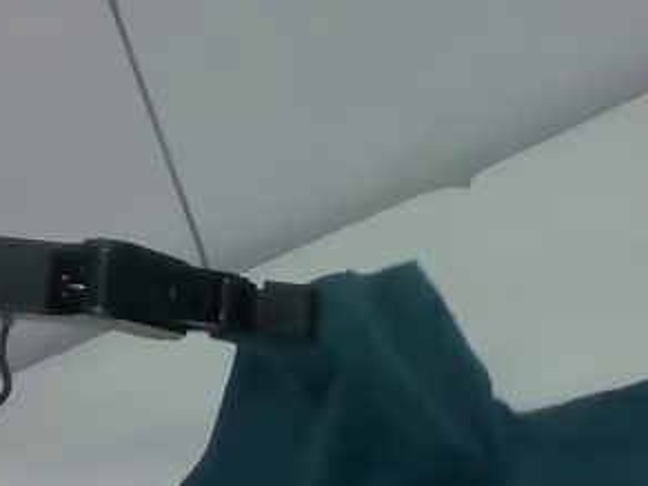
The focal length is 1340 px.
How far back from the lens is the spot at pixel (198, 123)? Answer in a sentence. -> I'd estimate 34.0 inches.
How far back from the lens is the spot at pixel (593, 169)? Answer in a sentence. -> I'd estimate 33.6 inches.
How far back from the lens is the spot at pixel (367, 351)? Answer in a sentence. -> I'd estimate 19.9 inches.
How far back from the lens is the spot at pixel (118, 416)? Answer in a sentence. -> I'd estimate 28.8 inches.
How far back from the lens is the spot at pixel (555, 305)? Answer in a sentence. -> I'd estimate 27.3 inches.
How far back from the lens is the spot at pixel (611, 49)? Answer in a sentence. -> I'd estimate 37.8 inches.
Give me the range from the camera to the spot at pixel (18, 103). Tell me briefly. -> Around 32.2 inches.
Find the distance between the spot at pixel (367, 351) and the spot at pixel (611, 49). Answer in a sentence. -> The distance is about 20.6 inches.
